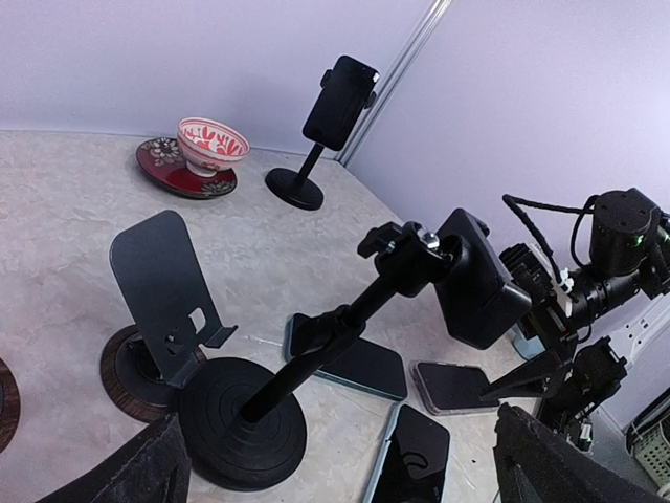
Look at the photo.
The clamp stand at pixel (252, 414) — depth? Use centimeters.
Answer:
24.5 cm.
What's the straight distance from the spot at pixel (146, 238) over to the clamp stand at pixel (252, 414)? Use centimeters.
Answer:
14.3 cm.
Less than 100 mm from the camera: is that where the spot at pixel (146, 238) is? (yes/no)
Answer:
No.
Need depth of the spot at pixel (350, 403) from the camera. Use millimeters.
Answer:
345 mm.
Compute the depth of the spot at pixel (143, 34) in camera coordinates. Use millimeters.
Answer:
441 mm.
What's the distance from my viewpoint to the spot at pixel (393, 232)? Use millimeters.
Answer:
162 mm.
